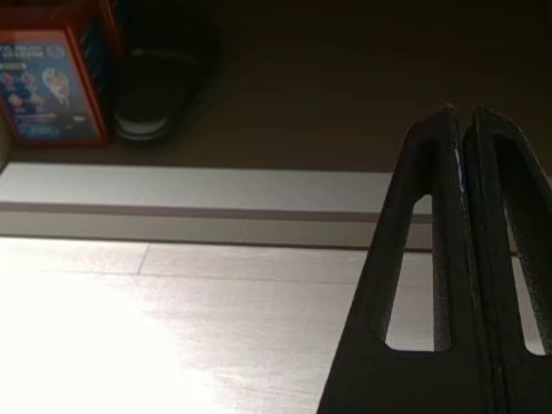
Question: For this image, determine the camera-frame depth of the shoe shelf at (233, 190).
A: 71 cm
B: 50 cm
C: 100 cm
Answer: C

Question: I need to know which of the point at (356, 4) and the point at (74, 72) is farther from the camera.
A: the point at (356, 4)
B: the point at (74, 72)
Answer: A

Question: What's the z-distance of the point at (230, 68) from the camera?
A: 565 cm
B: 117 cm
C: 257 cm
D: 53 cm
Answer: B

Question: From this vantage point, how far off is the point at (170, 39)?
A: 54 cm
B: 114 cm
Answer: B

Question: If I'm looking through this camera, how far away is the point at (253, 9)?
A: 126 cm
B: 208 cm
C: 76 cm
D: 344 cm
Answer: A

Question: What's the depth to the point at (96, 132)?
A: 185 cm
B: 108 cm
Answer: B

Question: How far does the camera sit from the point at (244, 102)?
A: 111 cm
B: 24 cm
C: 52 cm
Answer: A

